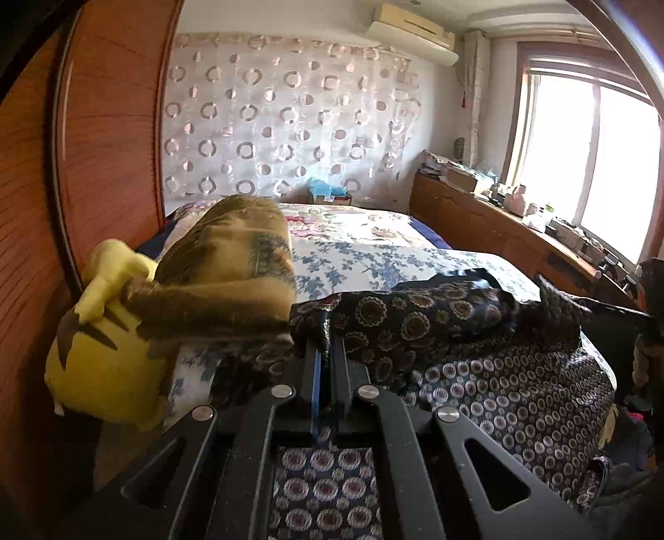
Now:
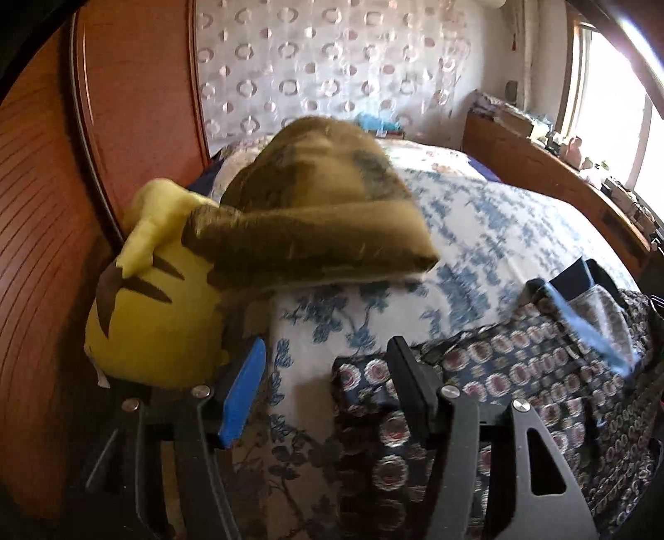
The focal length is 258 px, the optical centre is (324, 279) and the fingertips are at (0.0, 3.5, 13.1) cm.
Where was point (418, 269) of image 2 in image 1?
[284, 331]
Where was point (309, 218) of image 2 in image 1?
[199, 293]
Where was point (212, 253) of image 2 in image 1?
[139, 313]
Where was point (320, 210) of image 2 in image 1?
[210, 286]
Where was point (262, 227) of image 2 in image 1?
[167, 297]
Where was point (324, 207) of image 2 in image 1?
[213, 284]
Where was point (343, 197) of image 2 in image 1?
[230, 275]
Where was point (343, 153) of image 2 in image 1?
[245, 236]
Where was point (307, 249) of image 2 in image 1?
[195, 315]
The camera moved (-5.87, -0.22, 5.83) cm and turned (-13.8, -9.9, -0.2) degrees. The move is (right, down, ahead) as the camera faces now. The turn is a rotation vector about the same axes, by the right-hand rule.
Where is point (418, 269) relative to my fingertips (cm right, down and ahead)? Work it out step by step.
Match in image 1: (284, 331)
Lens distortion: small
Without the rotation = (284, 331) rotated by (13.8, 9.9, 0.2) degrees = (329, 268)
Shift in x = 329 - 418 = -89 px
Pixels from centre = 329 - 324 = 5 px
Depth = (focal length × move right - pixels from centre × move ahead) / shift = (258 × (-5.87) - 5 × 5.83) / (-89) = (-1514.46 - 29.15) / (-89) = -1543.61 / (-89) = 17.3 cm
Right of the camera ≈ 6.6 cm
Down from the camera ≈ -0.7 cm
Offset = (right, down, depth) - fingertips = (6.6, -0.7, 17.3) - (0.0, 3.5, 13.1) = (6.6, -4.2, 4.2) cm
If I closed now, would that point be between the fingertips? no
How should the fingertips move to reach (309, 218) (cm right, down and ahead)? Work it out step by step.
Match in image 1: (199, 293)
Lens distortion: too large to triangulate
Depth ≈ 14.3 cm
Right of the camera = (x - centre x) × depth / focal length = (309 - 324) × 14.3 / 258 = -0.8 cm
Down from the camera = (y - centre y) × depth / focal length = (218 - 279) × 14.3 / 258 = -3.4 cm
Offset = (right, down, depth) - fingertips = (-0.8, -3.4, 14.3) - (0.0, 3.5, 13.1) = (-0.8, -6.9, 1.2) cm
If I closed now, would that point be between the fingertips? no
